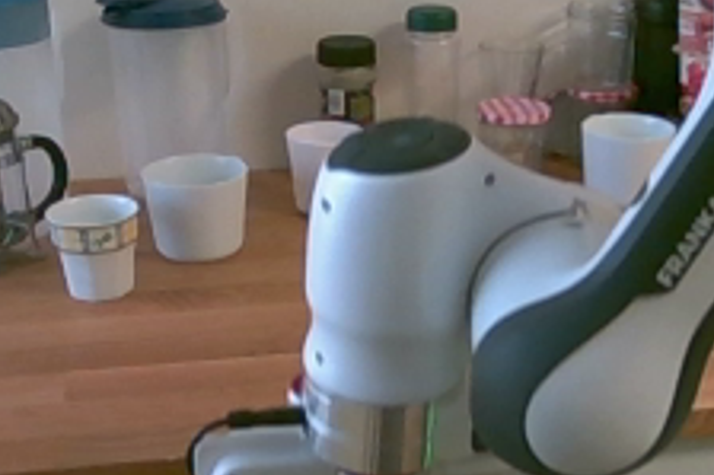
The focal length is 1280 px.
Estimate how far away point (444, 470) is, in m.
0.711
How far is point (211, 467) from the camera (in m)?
0.699
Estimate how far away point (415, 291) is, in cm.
62.8
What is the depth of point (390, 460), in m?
0.679
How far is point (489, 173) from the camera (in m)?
0.629
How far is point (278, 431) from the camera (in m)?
0.705
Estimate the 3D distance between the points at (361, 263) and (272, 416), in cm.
12.2
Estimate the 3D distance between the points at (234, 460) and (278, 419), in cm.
3.3
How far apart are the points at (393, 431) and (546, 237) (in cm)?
13.1
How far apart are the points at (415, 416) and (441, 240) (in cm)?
10.1
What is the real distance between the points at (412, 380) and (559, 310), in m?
0.124
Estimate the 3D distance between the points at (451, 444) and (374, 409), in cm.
5.4
